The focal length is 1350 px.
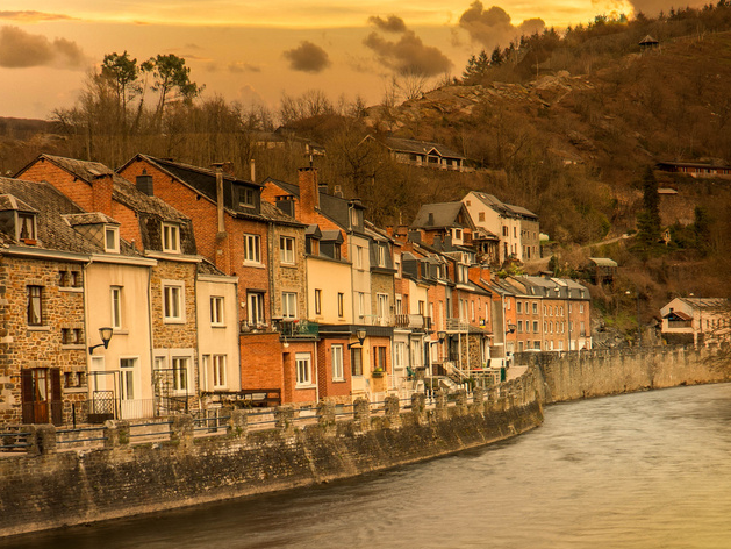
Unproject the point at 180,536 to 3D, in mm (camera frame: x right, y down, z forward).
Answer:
(-4371, 6194, 31442)

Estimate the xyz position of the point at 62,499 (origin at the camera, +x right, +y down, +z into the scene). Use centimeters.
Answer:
(-744, 552, 3269)

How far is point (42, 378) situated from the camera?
4021 centimetres

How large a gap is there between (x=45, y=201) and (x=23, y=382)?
801cm

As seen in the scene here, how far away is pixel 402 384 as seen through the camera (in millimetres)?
70393

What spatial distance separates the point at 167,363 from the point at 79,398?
5.98m

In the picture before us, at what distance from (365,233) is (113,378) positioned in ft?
91.8

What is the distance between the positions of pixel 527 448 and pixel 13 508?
27.0 meters

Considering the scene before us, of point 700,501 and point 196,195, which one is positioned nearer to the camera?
point 700,501

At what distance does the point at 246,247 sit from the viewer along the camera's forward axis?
54052mm

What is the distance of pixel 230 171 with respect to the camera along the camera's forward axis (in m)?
62.7

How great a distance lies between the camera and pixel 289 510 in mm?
36042

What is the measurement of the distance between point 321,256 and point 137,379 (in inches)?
720

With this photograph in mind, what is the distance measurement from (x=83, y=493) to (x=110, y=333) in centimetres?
1089

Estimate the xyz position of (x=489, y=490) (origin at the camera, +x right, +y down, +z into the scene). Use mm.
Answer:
(3691, 6410, 39654)

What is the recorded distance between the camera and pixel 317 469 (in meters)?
42.4

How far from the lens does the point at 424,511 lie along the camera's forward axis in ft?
116

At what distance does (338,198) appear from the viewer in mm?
68545

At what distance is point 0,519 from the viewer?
31025 mm
